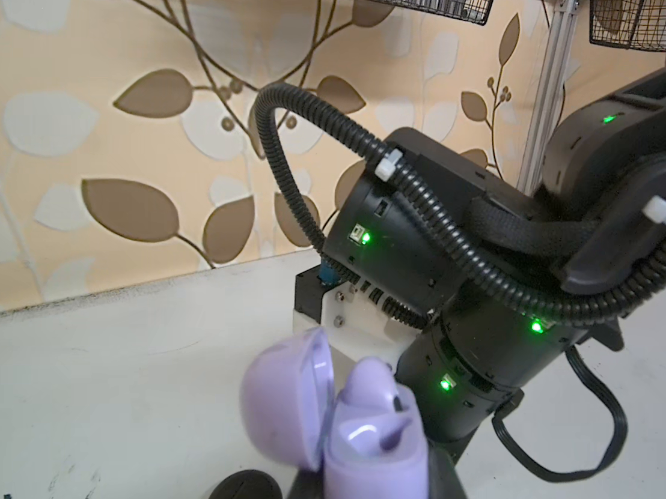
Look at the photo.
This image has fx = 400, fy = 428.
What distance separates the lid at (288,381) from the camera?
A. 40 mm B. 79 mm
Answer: B
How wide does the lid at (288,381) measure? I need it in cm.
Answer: 1.9 cm
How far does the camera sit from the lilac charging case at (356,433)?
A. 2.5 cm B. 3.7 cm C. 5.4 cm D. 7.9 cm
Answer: D
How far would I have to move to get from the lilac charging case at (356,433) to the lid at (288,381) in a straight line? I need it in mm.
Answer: 16 mm
